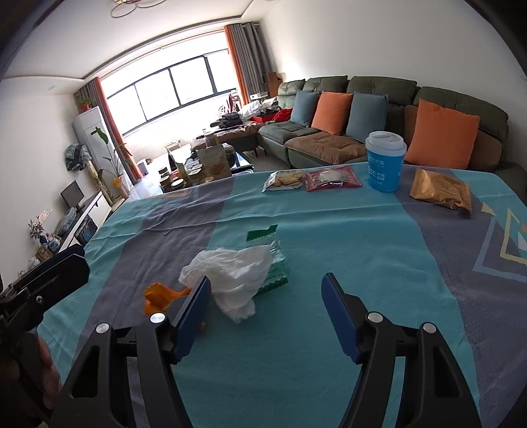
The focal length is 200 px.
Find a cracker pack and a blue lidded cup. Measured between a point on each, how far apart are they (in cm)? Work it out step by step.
Cracker pack: at (284, 181), depth ≈ 30.4 cm
Blue lidded cup: at (385, 161), depth ≈ 22.1 cm
Difference in the image plane ≈ 12.9 cm
Depth difference = 30.4 − 22.1 = 8.3 cm
Total distance = √(difference in the image plane² + depth difference²) = √(12.9² + 8.3²) = 15.3 cm
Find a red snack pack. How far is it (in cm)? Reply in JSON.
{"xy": [331, 177], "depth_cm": 29.2}
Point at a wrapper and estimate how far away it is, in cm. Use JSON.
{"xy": [273, 259], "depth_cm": 17.3}
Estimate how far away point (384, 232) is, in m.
0.193
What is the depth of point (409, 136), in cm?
98.1
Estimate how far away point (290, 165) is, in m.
1.759
